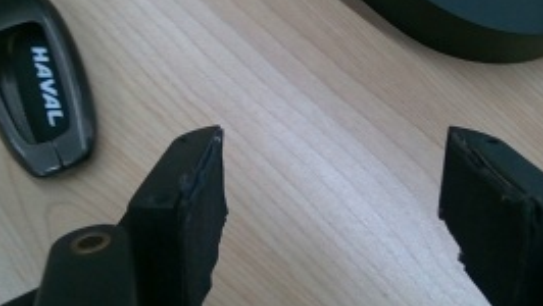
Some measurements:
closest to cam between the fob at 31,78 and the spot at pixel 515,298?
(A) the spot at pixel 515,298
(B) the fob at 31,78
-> A
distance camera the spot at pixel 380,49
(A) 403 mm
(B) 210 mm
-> B
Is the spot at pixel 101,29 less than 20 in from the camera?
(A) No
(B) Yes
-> B
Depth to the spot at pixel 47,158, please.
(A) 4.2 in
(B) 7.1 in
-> B
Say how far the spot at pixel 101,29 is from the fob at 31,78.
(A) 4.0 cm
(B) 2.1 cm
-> A
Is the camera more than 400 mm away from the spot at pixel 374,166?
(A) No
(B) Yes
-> A
